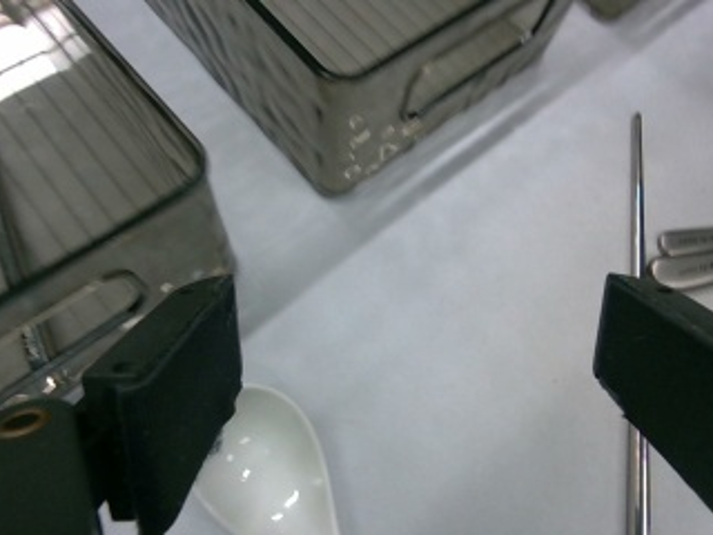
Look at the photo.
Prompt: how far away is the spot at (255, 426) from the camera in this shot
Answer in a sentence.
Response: The distance between the lens and the spot at (255, 426) is 17.9 cm.

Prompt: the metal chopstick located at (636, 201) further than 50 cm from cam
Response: no

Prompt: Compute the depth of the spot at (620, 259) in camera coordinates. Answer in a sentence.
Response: From the viewpoint of this photo, the spot at (620, 259) is 21.6 cm away.

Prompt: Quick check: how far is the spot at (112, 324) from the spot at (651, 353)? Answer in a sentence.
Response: The direct distance between the spot at (112, 324) and the spot at (651, 353) works out to 14.9 cm.

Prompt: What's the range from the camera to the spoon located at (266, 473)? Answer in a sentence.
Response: From the viewpoint of this photo, the spoon located at (266, 473) is 17.5 cm away.

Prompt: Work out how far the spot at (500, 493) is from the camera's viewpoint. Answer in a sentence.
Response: The spot at (500, 493) lies at roughly 17.8 cm from the camera.

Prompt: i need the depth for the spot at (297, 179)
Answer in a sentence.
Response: From where the picture was taken, the spot at (297, 179) is about 21.8 cm away.

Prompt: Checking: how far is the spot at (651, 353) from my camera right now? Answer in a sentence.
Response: The camera sees the spot at (651, 353) at a depth of 8.0 cm.

